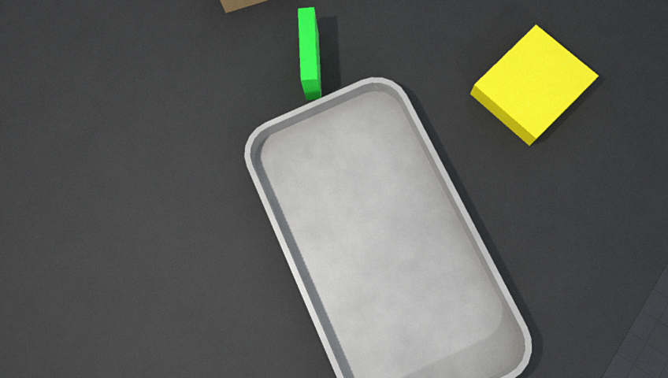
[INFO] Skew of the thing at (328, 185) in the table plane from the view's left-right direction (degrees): 66
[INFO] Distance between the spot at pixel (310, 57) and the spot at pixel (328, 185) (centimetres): 15.5
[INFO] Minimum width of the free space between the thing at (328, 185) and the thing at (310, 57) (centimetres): 1.2
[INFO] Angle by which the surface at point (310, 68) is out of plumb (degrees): 90
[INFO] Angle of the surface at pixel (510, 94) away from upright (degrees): 90
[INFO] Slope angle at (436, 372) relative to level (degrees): 0
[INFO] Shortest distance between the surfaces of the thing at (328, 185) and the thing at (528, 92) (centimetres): 8.1
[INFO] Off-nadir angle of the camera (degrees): 14
